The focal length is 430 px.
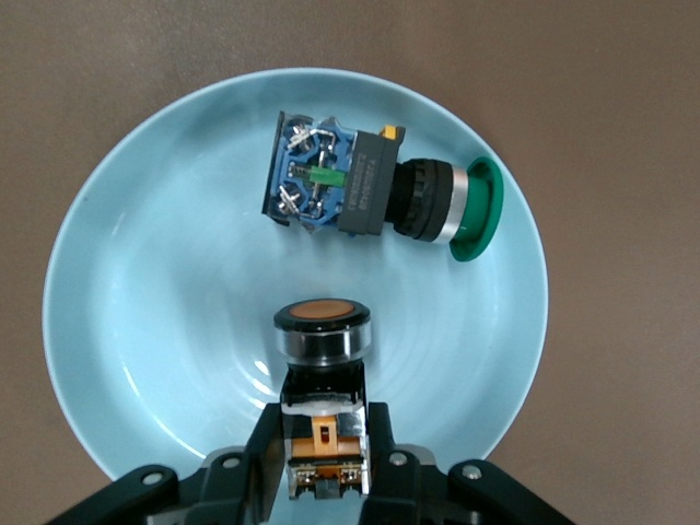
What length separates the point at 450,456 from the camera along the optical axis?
0.629 ft

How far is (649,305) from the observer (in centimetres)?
20.3

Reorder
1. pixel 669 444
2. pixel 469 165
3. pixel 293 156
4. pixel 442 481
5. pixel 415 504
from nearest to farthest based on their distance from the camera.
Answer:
1. pixel 415 504
2. pixel 442 481
3. pixel 293 156
4. pixel 469 165
5. pixel 669 444

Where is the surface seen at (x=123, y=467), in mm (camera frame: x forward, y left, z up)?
(157, 86, -75)

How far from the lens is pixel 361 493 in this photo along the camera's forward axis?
0.499 feet

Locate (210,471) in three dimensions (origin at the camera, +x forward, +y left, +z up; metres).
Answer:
(0.114, 0.039, -0.056)

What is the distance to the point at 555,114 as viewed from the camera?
0.576ft

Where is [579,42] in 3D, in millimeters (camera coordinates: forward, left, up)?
(171, -92, 92)

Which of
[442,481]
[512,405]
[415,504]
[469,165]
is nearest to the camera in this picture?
[415,504]

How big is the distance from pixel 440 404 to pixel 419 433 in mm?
17

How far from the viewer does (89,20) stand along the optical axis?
14.1 cm

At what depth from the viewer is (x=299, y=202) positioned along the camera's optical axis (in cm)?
13.9

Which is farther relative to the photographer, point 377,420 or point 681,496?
point 681,496

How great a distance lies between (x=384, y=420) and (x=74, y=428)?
10.7 cm

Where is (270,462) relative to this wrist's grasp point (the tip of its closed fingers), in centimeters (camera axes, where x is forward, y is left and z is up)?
(-2.9, 1.6, 0.0)

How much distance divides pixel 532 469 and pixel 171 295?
0.191 m

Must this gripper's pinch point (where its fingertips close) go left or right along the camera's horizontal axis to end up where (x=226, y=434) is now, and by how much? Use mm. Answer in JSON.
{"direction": "left", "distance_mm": 43}

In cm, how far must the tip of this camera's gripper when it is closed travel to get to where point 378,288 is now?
5.9

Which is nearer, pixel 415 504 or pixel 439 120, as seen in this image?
pixel 415 504

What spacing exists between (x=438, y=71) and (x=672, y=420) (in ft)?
0.703

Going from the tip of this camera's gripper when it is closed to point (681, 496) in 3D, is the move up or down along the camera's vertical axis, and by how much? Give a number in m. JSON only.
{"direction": "down", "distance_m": 0.064}

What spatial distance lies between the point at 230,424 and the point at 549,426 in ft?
0.501

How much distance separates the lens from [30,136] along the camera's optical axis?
145 mm

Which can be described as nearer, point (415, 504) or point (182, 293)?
point (415, 504)

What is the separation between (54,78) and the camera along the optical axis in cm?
14.3

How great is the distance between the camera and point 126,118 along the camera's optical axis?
0.489 ft

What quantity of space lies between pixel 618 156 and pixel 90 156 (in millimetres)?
213
